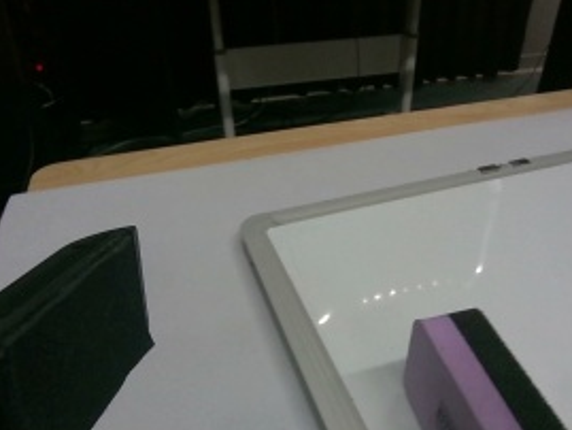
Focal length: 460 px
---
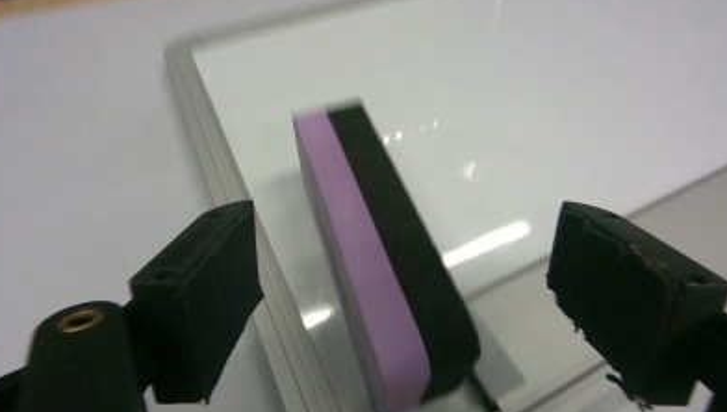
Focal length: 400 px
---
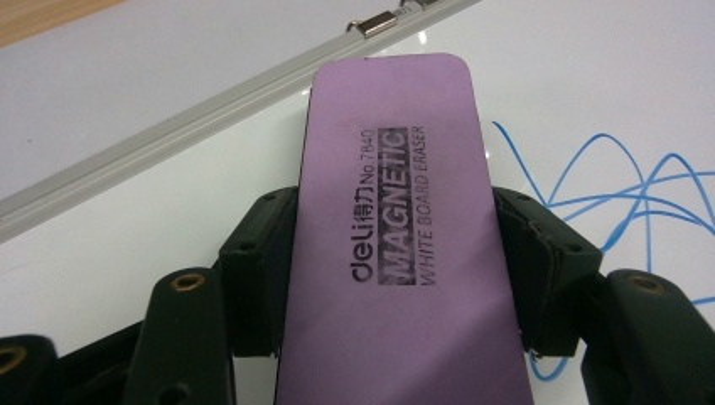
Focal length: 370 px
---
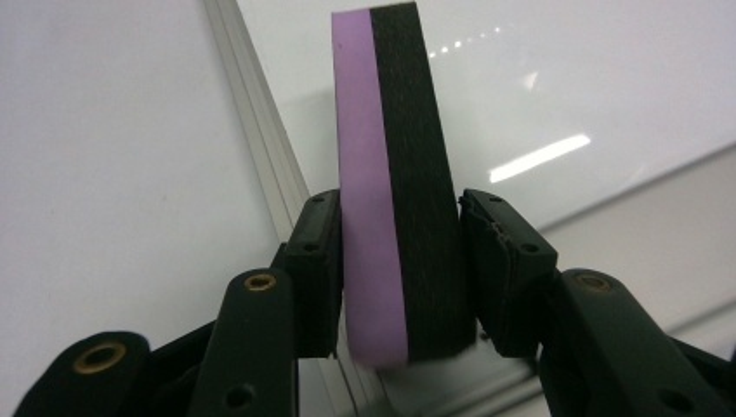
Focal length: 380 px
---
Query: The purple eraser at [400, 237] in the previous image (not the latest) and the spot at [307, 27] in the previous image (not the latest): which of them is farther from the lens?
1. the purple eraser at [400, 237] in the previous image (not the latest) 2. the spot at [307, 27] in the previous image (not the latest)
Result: 2.
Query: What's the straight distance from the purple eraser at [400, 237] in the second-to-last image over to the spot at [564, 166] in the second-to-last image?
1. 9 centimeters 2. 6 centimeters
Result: 1.
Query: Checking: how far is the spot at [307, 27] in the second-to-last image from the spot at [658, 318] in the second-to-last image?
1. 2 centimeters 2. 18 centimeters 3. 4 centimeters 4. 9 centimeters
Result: 2.
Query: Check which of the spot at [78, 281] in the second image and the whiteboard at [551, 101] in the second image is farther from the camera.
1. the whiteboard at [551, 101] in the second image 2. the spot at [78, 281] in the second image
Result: 1.
